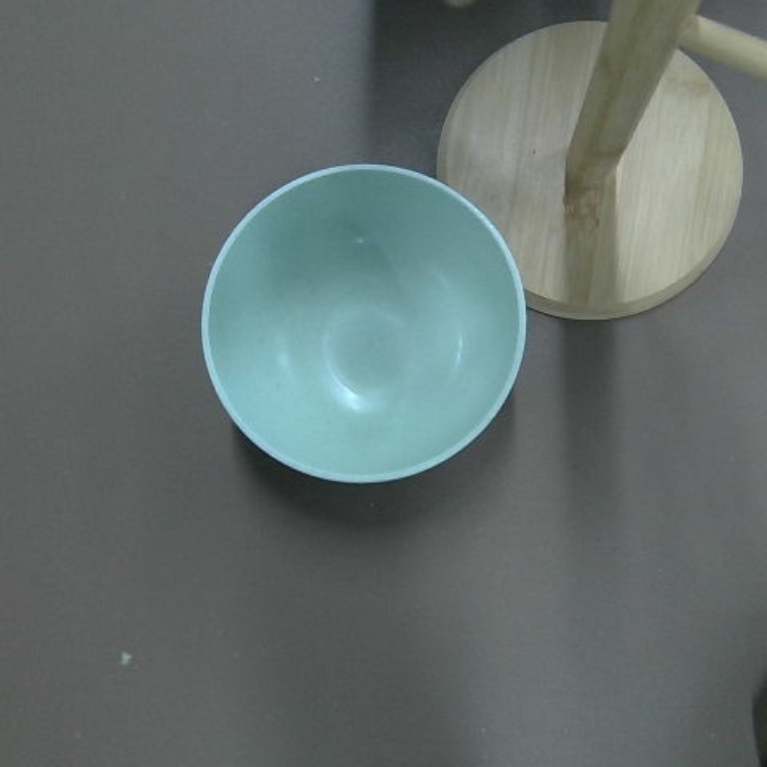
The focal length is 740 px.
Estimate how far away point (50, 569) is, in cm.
35.1
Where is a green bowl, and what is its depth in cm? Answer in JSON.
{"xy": [361, 318], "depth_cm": 35.6}
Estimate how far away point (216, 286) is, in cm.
30.9
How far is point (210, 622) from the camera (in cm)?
34.8
